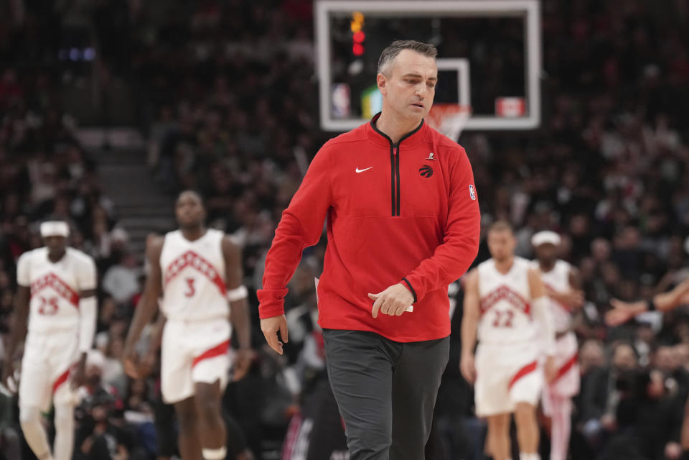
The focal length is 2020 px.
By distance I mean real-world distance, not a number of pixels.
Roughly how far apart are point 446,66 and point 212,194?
337 inches

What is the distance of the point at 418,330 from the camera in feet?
29.5

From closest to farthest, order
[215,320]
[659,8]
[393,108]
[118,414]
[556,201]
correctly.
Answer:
[393,108]
[215,320]
[118,414]
[556,201]
[659,8]

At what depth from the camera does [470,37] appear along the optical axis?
24.0 metres

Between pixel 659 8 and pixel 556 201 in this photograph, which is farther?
pixel 659 8

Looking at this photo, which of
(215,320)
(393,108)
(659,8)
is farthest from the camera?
(659,8)

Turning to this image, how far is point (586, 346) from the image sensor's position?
22.9m

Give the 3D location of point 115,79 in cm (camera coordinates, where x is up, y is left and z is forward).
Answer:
(273, 415, 3666)

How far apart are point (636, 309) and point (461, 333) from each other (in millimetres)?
5990

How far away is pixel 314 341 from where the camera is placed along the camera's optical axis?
2281cm

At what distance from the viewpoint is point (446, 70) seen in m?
22.8

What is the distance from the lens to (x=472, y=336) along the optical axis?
17.2 metres

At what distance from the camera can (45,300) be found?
16.9 metres

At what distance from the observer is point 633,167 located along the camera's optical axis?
1335 inches

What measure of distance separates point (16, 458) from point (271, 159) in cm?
1528

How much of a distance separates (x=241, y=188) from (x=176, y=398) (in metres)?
15.1

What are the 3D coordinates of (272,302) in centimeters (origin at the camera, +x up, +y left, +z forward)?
(-32, 32, 905)

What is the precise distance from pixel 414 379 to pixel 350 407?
424 mm

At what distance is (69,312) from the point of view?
17062 millimetres

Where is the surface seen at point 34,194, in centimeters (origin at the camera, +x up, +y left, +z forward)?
(51, 449, 2923)

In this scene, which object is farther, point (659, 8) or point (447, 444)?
point (659, 8)

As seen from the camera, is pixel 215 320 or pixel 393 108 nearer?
pixel 393 108

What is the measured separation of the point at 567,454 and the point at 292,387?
3387 mm
